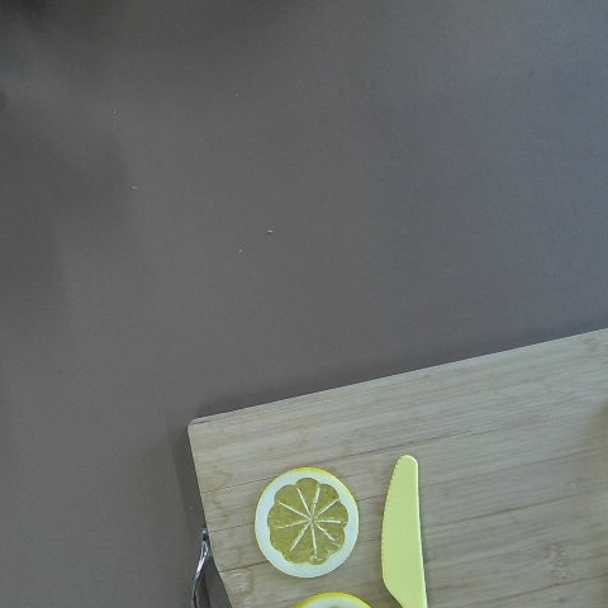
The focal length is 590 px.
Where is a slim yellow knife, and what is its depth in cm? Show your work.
Pixel: (403, 563)
Endpoints: (382, 533), (420, 531)
Size in the image = sqrt((420 - 382)**2 + (533 - 531)**2) = 38 px
Actual size ~ 2.1 cm
Depth = focal length * actual size / size in the image = 590 * 2.1 / 38 = 32.6 cm
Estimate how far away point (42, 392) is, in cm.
36.1
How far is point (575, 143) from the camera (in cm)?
37.2
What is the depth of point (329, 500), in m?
0.33
